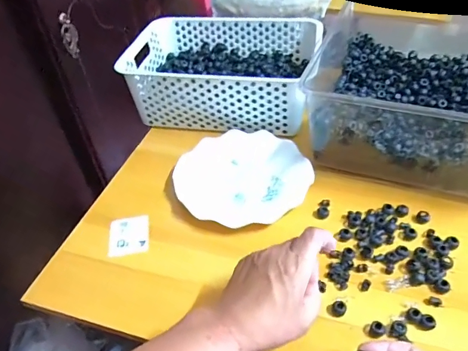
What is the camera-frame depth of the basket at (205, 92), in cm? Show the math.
Edge pixels: (118, 57), (309, 60)
Physical span parallel to the image plane ≈ 32.6 cm
Span in the image = sqrt((309 - 118)^2 + (60 - 57)^2) = 191 px
Focal length ≈ 410 px
Distance = focal length * physical span / span in the image = 410 * 32.6 / 191 = 70.0 cm
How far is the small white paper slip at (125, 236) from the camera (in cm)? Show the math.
Edge pixels: (127, 217), (127, 255)
Physical span parallel to the image plane ≈ 4.9 cm
Span in the image = 255 - 217 = 38 px
Distance = focal length * physical span / span in the image = 410 * 4.9 / 38 = 52.9 cm
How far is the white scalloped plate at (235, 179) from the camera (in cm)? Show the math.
Edge pixels: (171, 178), (315, 178)
Physical span parallel to the image plane ≈ 20.5 cm
Span in the image = 315 - 171 = 144 px
Distance = focal length * physical span / span in the image = 410 * 20.5 / 144 = 58.4 cm
